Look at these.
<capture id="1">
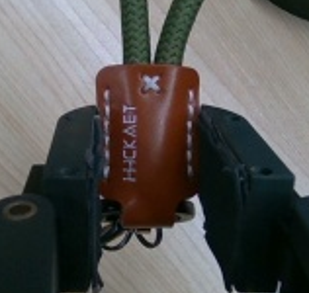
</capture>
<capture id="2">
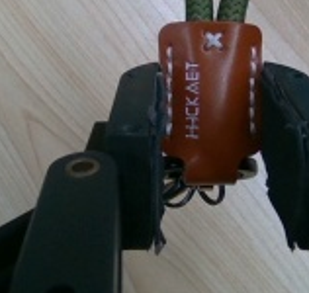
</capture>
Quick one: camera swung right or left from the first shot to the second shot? left
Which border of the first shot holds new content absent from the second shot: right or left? right
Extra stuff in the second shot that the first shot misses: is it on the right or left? left
